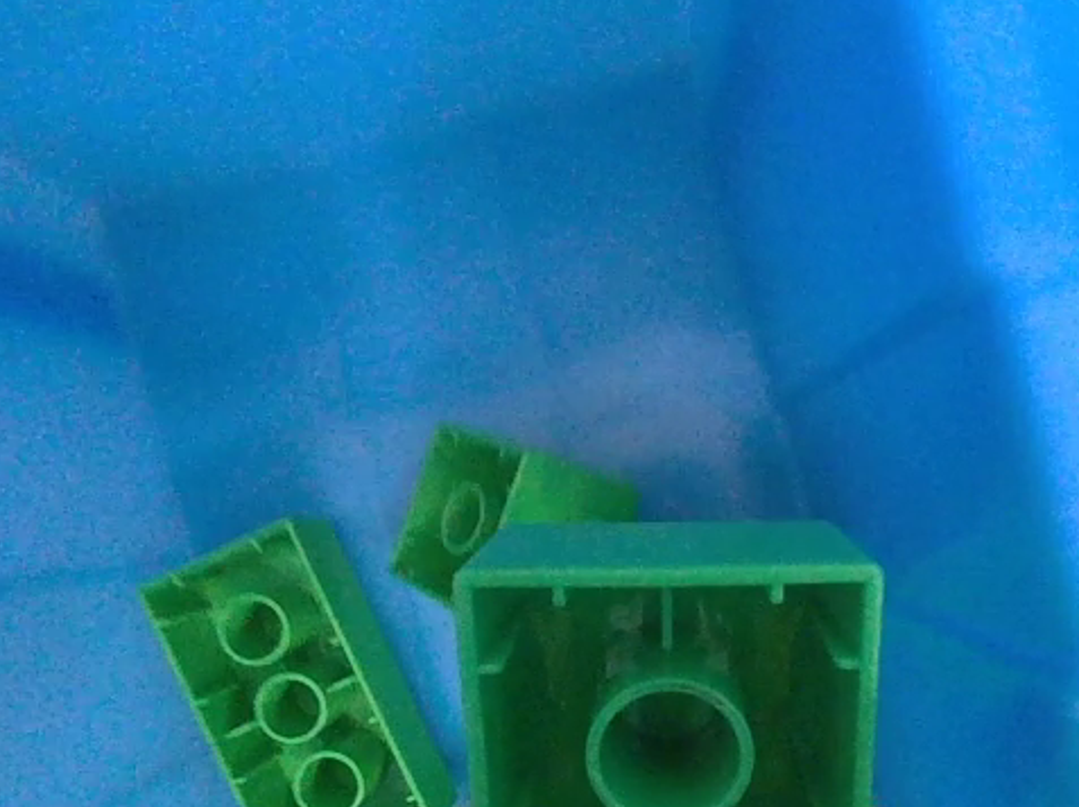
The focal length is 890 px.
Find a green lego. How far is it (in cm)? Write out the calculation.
Position in the image: (283, 663)
Edges: (208, 740), (389, 654)
Span in the image = √((389 − 208)² + (740 − 654)²) = 200 px
Physical span ≈ 3.5 cm
Depth = focal length × physical span / span in the image = 890 × 3.5 / 200 = 15.6 cm
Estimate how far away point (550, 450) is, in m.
0.183
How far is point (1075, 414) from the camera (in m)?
0.075
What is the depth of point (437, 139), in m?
0.179
